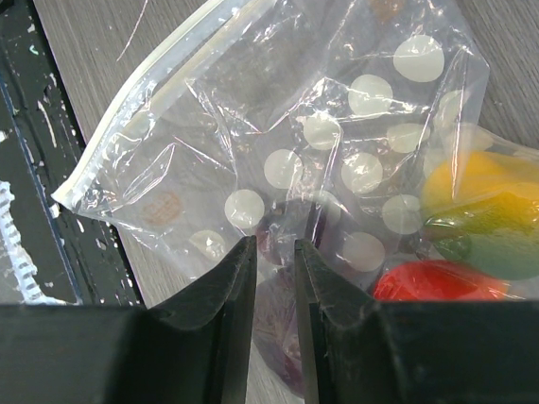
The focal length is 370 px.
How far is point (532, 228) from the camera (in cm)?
17.0
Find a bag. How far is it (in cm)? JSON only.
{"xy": [323, 91], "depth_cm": 26.7}
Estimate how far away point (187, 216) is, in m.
0.292
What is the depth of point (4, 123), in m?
0.365
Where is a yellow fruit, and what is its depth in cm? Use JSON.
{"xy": [508, 218], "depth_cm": 17.3}
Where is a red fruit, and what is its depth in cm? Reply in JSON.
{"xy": [428, 279], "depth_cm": 19.9}
